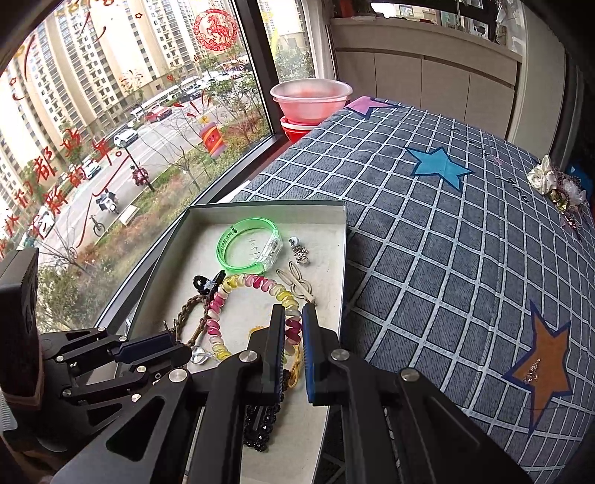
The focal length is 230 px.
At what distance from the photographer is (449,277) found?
198 millimetres

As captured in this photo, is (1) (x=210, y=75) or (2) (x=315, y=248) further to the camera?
(1) (x=210, y=75)

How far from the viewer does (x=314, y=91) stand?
102.1 centimetres

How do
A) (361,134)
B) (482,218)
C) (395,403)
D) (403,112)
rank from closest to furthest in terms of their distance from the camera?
(395,403) < (482,218) < (361,134) < (403,112)

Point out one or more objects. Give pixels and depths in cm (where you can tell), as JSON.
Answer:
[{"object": "grid-patterned tablecloth", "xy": [446, 242], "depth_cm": 22.2}, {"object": "small charm", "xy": [531, 369]}]

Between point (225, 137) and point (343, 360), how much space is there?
1.143m

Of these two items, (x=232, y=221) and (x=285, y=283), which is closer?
(x=285, y=283)

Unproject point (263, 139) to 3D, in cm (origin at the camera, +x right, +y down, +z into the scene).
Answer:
(-16.5, -66.7, 120.6)

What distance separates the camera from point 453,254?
21.2cm

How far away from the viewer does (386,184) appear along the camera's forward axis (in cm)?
29.3

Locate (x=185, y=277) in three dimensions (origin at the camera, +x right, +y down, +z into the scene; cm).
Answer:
(-13.1, 2.8, 26.0)

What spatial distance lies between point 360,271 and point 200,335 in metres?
0.177

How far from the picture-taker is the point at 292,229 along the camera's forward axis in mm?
269

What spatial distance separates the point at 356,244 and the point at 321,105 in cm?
87.9

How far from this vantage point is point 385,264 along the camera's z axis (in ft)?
0.733

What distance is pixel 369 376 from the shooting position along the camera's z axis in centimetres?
6.7

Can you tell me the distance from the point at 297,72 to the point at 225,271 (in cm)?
143.3

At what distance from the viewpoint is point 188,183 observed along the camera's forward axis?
925 mm
